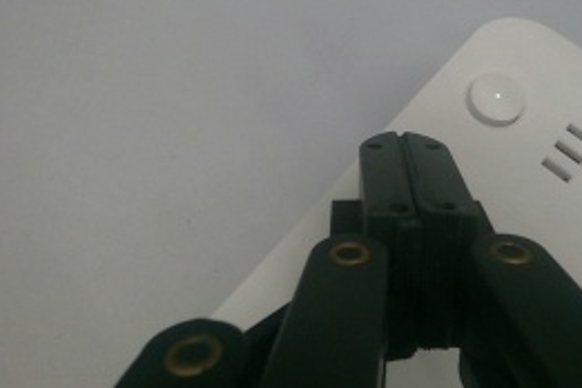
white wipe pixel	White wipe not found.
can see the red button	No.
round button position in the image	[498, 99]
